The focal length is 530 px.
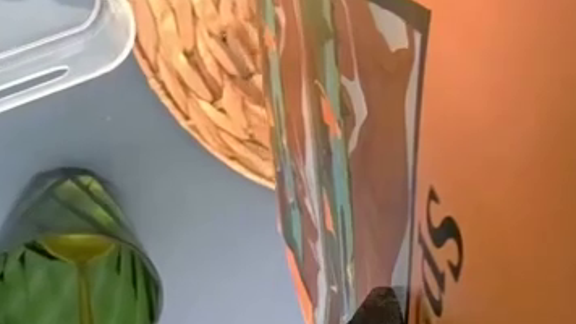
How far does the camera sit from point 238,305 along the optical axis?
1.438 ft

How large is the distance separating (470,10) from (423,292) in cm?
4.2

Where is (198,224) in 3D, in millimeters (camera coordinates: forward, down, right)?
(399, 47, -66)

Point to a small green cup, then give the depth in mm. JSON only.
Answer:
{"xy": [67, 271], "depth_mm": 346}

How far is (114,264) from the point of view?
1.084ft

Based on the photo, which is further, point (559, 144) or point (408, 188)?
point (408, 188)

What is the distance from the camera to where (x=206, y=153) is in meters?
0.379

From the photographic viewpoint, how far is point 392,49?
9.1cm

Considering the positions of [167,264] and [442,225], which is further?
[167,264]

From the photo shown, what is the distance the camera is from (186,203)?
15.34 inches

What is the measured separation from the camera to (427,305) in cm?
7.8

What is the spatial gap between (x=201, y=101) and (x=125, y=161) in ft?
0.213

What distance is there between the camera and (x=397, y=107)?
3.57 inches

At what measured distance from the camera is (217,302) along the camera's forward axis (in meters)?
0.429

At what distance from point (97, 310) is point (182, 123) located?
0.129 meters

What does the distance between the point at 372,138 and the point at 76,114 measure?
284mm

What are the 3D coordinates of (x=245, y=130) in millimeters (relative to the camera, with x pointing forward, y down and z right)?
(372, -21, -28)
